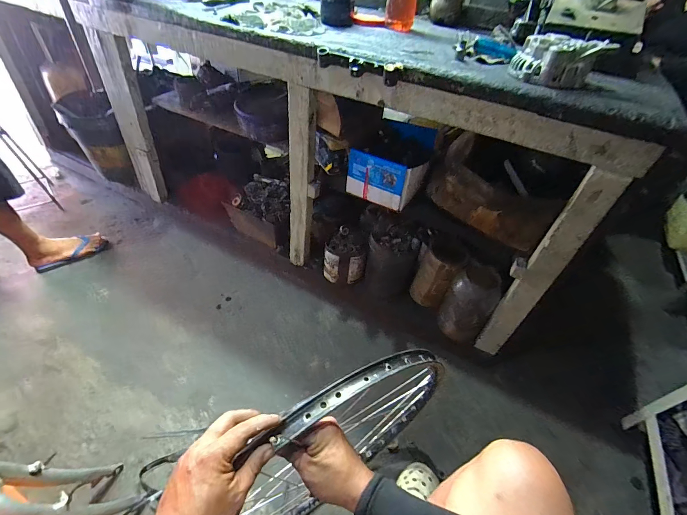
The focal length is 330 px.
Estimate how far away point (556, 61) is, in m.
0.589
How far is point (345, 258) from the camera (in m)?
1.130
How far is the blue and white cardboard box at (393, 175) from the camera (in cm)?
102.0
